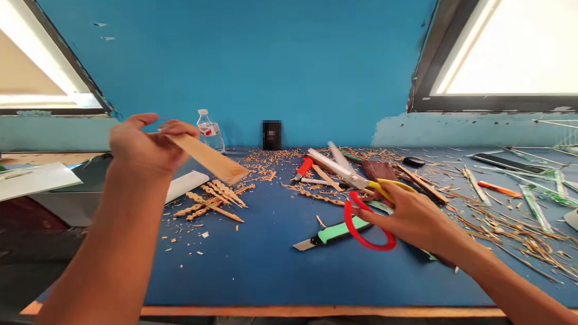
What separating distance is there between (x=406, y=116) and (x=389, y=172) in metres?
0.377

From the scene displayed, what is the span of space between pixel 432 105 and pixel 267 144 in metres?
0.711

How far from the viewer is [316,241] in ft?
1.057

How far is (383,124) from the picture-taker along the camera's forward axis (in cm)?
69.8

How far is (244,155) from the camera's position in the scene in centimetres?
66.6

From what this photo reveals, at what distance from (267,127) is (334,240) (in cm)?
56.3

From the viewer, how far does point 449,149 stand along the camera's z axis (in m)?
0.763

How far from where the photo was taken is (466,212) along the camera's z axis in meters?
0.407

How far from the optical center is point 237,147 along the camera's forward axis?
0.740 m

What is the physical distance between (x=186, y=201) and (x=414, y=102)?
90.8 centimetres

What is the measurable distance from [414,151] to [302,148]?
0.503m

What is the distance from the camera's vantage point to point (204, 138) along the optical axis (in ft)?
1.979

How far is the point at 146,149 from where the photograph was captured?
191 millimetres

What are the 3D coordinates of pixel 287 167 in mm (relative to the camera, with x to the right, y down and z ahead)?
(-5, 22, 568)

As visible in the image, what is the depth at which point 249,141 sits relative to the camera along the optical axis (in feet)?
2.408

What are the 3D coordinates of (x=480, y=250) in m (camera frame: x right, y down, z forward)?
(0.212, 0.128, 0.188)

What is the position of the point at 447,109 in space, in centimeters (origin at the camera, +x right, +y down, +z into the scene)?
(66.1, -29.8, 66.4)

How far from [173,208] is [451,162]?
0.959m
